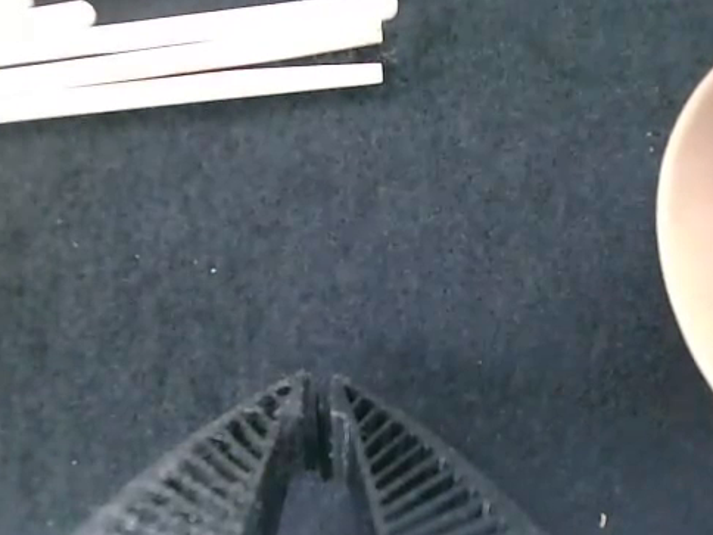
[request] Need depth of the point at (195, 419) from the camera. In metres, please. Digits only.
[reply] 0.142
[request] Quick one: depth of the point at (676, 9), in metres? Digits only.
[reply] 0.145
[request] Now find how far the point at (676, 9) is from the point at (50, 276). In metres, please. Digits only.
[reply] 0.148
